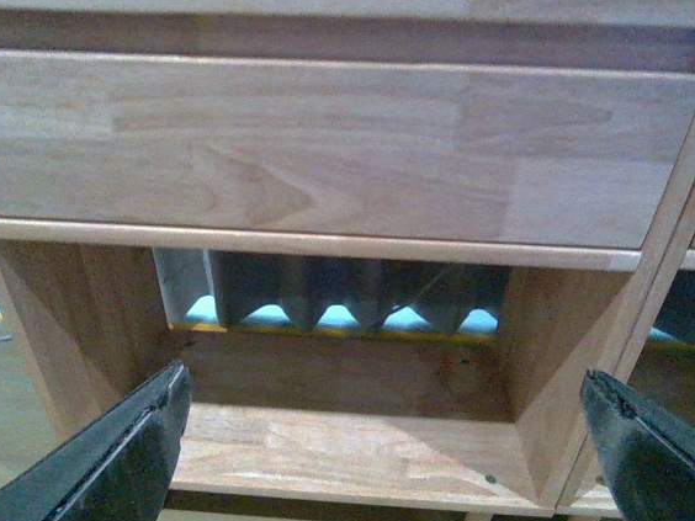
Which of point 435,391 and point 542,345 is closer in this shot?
point 542,345

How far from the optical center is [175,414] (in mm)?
92

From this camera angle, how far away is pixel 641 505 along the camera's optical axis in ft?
0.27

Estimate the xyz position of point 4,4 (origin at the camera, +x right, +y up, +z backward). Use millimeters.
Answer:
(-226, 168, -325)

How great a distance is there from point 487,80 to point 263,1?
0.16 meters

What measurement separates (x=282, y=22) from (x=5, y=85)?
0.21 metres

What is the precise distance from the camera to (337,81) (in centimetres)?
34.2

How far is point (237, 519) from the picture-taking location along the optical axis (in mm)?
669

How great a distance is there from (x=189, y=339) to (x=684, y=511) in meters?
0.87

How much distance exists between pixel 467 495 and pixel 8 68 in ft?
2.10

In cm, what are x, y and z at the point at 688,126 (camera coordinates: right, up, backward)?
(23.8, 9.4, -34.7)

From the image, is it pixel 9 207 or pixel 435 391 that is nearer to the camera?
pixel 9 207

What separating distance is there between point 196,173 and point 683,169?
1.192 feet

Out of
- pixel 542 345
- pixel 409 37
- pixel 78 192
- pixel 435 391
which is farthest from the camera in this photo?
pixel 435 391

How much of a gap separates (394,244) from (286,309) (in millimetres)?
460

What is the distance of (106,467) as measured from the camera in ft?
0.23

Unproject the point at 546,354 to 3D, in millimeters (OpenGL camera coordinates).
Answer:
(238, -112, -587)

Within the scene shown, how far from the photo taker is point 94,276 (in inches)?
23.19

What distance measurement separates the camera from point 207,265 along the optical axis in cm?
83.5

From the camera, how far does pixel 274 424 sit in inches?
27.72

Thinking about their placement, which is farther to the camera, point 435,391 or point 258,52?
point 435,391

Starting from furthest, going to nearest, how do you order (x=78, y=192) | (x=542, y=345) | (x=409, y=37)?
(x=542, y=345) → (x=78, y=192) → (x=409, y=37)

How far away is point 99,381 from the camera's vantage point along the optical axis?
623 millimetres
